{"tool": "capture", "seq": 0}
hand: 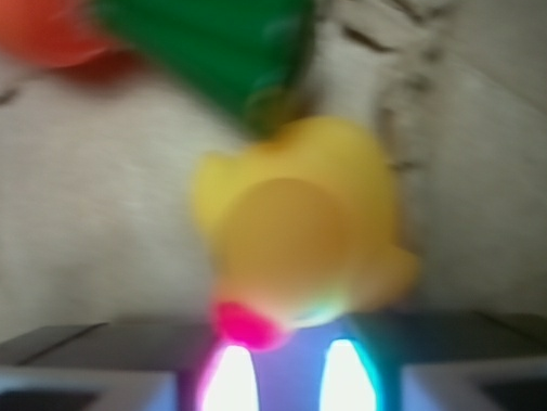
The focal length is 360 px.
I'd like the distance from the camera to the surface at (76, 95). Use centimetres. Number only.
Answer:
6.7
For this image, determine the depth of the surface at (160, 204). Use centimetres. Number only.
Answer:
6.7
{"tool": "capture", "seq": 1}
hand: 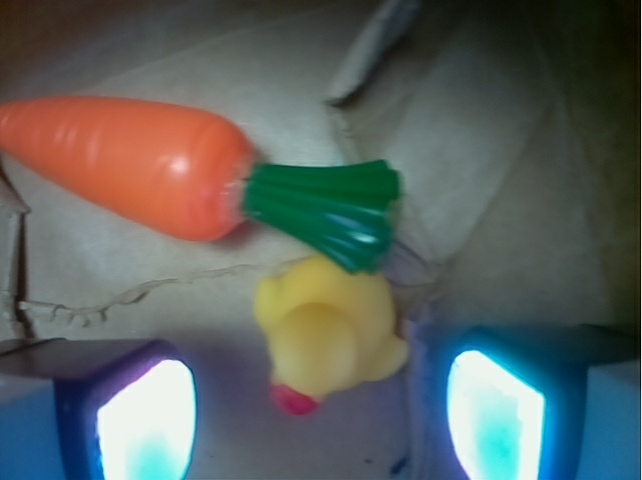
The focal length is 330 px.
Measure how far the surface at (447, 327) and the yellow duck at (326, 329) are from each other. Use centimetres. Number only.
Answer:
3.6
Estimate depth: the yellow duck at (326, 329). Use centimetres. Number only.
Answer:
6.4
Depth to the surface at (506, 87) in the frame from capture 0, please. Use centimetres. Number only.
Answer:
6.0
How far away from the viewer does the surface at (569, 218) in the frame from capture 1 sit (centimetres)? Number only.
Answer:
7.6
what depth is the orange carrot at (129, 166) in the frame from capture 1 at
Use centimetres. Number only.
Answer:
6.9
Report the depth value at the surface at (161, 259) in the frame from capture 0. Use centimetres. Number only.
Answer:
6.7
